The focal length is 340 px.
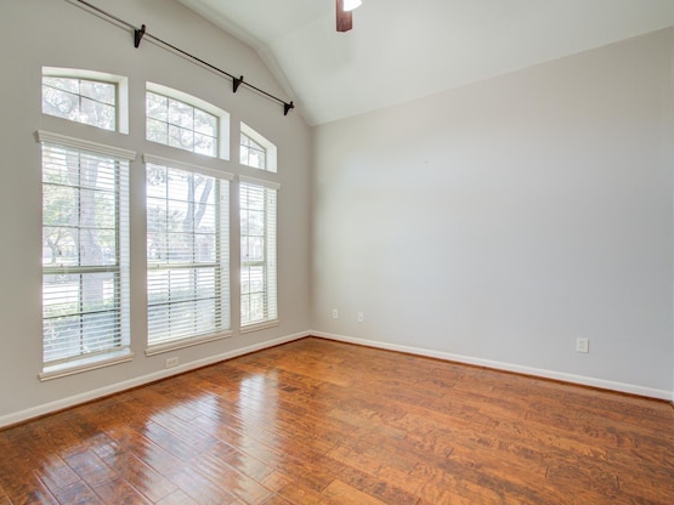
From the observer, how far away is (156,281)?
10.7ft

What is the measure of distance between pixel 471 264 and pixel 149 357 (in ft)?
10.8

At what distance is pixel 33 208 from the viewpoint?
8.27ft

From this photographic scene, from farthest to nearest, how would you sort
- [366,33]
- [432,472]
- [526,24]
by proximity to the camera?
[366,33] > [526,24] > [432,472]

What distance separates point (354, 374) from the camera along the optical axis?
133 inches

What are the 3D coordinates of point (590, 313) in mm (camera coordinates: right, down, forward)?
(2267, 546, 2967)

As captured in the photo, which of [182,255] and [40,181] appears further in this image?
[182,255]

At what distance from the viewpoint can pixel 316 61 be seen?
3992mm

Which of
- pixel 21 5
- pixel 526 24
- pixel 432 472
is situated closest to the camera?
pixel 432 472

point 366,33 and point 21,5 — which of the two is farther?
point 366,33

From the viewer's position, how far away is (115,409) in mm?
2670

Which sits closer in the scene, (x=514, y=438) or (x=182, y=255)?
(x=514, y=438)

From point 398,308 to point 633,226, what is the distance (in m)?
2.36

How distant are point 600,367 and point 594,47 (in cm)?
282

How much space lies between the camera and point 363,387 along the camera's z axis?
3049 millimetres

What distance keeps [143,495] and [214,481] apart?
33 cm

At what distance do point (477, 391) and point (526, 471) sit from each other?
1.10 meters

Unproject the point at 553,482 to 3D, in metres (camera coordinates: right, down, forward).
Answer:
(1.14, 1.21, 1.76)

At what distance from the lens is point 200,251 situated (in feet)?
11.9

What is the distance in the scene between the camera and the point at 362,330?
4.43 meters

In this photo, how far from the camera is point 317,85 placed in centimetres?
429

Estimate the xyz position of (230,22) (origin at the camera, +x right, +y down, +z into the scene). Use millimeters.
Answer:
(-1121, -2425, 3611)

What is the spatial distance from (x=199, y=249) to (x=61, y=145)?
55.7 inches
